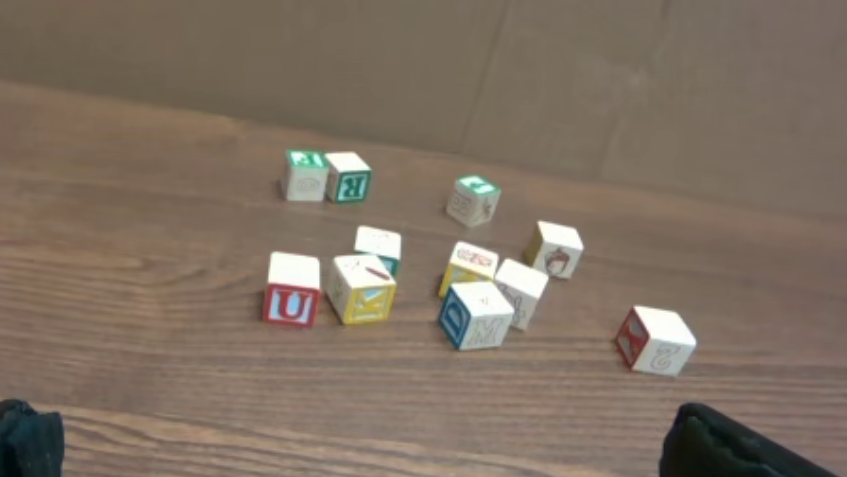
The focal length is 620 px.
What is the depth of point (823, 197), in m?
0.655
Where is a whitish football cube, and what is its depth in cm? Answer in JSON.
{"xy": [658, 343], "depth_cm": 37.2}
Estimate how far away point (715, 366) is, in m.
0.402
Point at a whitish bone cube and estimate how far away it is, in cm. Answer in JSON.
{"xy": [556, 247], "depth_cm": 44.7}
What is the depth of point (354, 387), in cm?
33.0
